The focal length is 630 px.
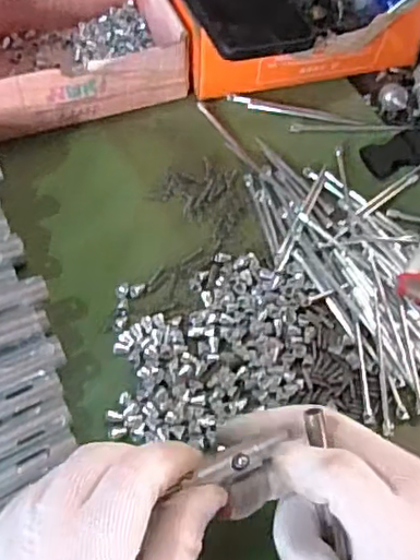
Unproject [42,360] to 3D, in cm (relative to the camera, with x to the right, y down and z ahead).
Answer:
(-9.5, 4.5, 35.5)

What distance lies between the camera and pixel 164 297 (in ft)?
1.31

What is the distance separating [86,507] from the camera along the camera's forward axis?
0.23m

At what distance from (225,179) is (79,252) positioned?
0.12 metres

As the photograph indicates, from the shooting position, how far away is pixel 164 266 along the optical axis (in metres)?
0.41

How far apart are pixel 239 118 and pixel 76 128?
0.407ft

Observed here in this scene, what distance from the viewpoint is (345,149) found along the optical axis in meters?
0.46

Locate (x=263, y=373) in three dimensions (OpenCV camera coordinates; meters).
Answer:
(0.031, 0.055, 0.367)

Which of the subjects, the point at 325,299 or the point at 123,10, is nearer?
the point at 325,299

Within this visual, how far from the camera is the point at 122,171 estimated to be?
0.45 m

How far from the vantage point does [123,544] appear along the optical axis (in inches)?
9.05

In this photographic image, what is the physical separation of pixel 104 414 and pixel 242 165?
20.7 cm

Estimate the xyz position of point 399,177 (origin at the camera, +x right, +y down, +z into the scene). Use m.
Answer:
(0.134, -0.072, 0.445)

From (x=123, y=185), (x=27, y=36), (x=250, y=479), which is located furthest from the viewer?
(x=27, y=36)

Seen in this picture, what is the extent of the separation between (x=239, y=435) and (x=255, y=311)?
0.13 metres

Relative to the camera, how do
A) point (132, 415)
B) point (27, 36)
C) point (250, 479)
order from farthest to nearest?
point (27, 36), point (132, 415), point (250, 479)

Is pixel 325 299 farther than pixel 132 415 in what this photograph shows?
Yes

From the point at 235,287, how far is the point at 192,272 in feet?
0.10

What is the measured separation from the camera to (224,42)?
0.44 m

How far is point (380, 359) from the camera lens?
371mm

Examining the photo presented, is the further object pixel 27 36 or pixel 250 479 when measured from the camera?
pixel 27 36

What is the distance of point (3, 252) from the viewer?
1.278 ft

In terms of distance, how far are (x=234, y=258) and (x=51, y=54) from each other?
25.3cm
